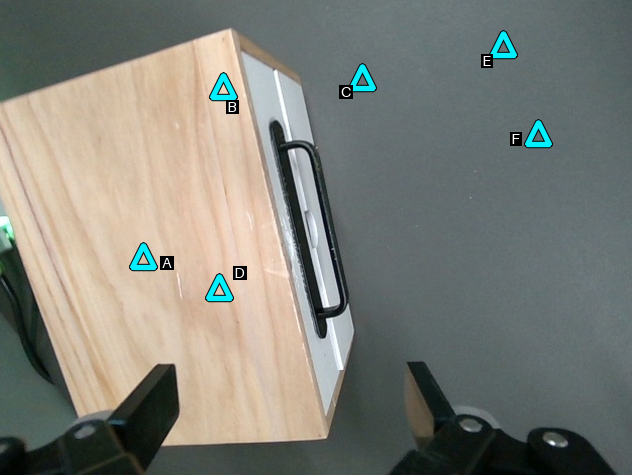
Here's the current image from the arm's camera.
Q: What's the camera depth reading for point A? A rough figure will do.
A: 34 centimeters
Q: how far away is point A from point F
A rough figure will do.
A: 44 centimeters
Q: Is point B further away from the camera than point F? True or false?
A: false
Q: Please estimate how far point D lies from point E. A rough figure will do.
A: 40 centimeters
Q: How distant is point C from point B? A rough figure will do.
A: 23 centimeters
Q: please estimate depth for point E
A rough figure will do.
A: 44 centimeters
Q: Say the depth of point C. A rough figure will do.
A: 47 centimeters
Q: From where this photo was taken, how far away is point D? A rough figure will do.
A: 33 centimeters
